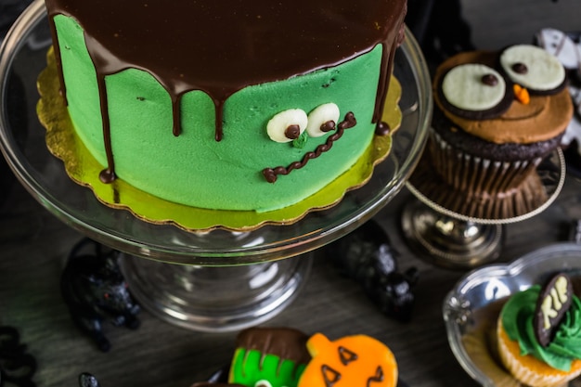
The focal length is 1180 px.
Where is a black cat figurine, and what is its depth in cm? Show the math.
Pixel: (97, 291)
Opposite edges: (81, 240), (109, 348)
Apparent size = sqrt((109 - 81)**2 + (348 - 240)**2) = 112 px
Physical size ~ 6.2 cm
Depth = focal length * physical size / apparent size = 1180 * 6.2 / 112 = 65.3 cm
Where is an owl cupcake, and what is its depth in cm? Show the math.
Pixel: (496, 128)
Opposite edges: (473, 215), (520, 45)
Apparent size = sqrt((520 - 473)**2 + (215 - 45)**2) = 176 px
Physical size ~ 10.3 cm
Depth = focal length * physical size / apparent size = 1180 * 10.3 / 176 = 69.1 cm
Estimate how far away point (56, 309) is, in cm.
68.4
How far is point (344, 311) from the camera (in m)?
0.694
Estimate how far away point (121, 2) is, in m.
0.555
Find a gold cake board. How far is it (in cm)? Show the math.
Pixel: (179, 212)
Opposite edges: (48, 148), (363, 184)
Apparent size = sqrt((363 - 48)**2 + (184 - 148)**2) = 317 px
Physical size ~ 16.3 cm
Depth = focal length * physical size / apparent size = 1180 * 16.3 / 317 = 60.7 cm
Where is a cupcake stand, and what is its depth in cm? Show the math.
Pixel: (462, 223)
Opposite edges: (405, 236), (561, 189)
Apparent size = sqrt((561 - 405)**2 + (236 - 189)**2) = 163 px
Physical size ~ 10.1 cm
Depth = focal length * physical size / apparent size = 1180 * 10.1 / 163 = 73.1 cm
